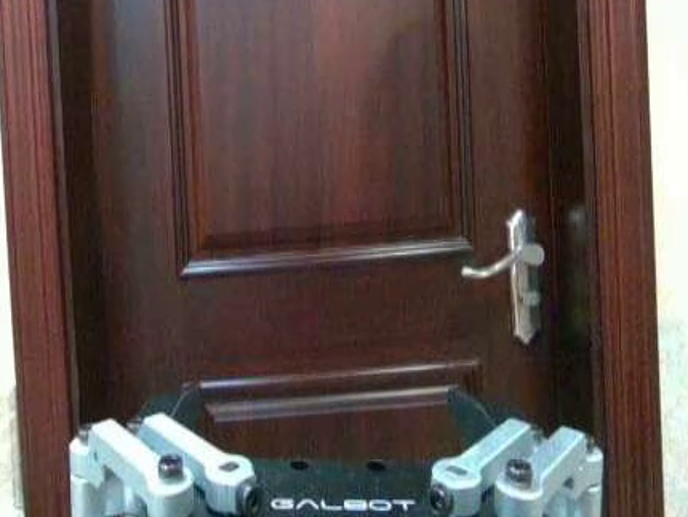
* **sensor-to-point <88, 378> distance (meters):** 0.760
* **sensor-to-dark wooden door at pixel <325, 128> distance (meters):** 0.828
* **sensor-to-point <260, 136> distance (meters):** 0.823
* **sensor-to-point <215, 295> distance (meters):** 0.825
